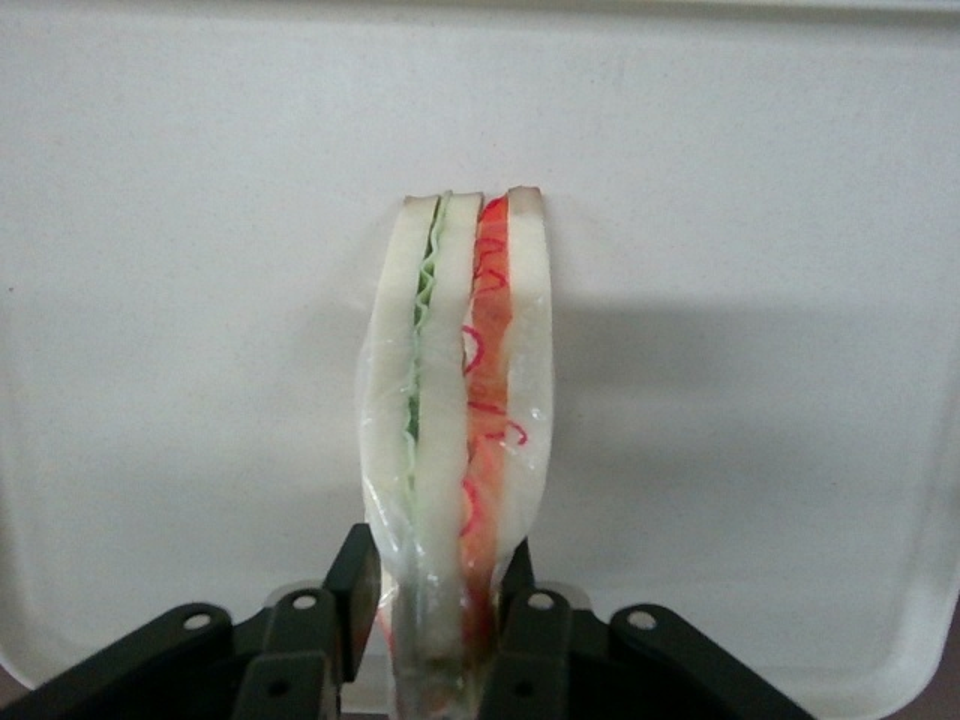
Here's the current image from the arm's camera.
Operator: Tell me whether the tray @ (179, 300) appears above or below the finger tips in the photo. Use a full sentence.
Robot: The tray @ (179, 300) appears above the finger tips in the photo.
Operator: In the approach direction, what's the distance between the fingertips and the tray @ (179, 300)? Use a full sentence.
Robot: The fingertips would come level with the tray after a forward move of 54 mm.
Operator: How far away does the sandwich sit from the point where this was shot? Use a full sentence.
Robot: The range from the camera to the sandwich is 136 mm.
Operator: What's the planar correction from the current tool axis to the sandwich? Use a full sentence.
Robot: For the TCP to aim directly at the sandwich, the required in-plane correction is 6 mm right and 41 mm up.
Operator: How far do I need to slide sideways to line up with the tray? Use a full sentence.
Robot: The lateral move that lines the hand up with the tray is 95 mm left.
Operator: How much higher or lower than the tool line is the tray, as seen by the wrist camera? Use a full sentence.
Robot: The gripper-frame vertical offset from the gripper line to the tray comes out to 68 mm up.
